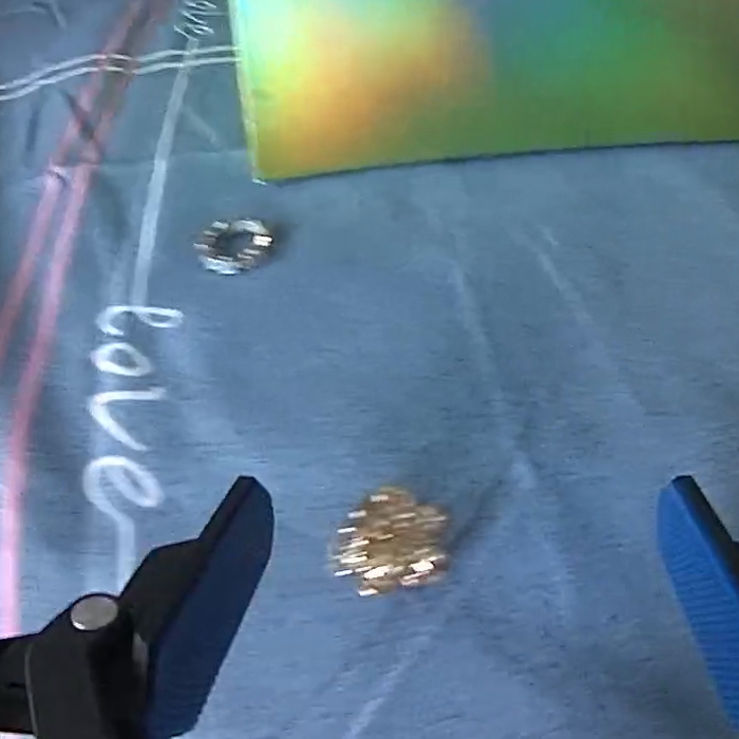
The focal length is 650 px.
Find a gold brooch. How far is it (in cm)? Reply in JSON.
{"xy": [394, 544], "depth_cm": 13.3}
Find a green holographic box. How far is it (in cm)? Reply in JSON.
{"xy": [547, 68], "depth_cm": 20.3}
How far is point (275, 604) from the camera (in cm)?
12.2
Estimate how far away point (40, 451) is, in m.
0.137
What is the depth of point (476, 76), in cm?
19.9
